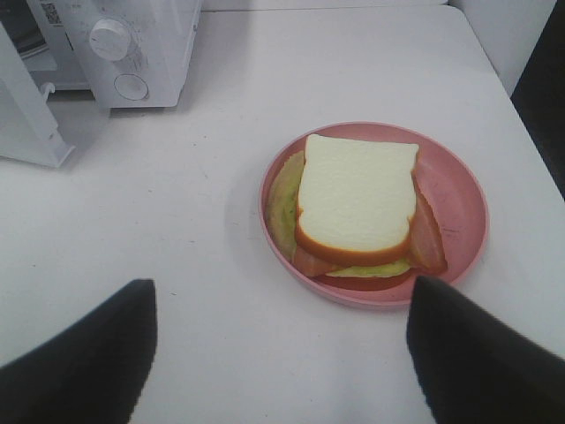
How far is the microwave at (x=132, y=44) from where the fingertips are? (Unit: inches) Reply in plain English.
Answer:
The gap between the jaw tips and the microwave at (x=132, y=44) is about 16.2 in.
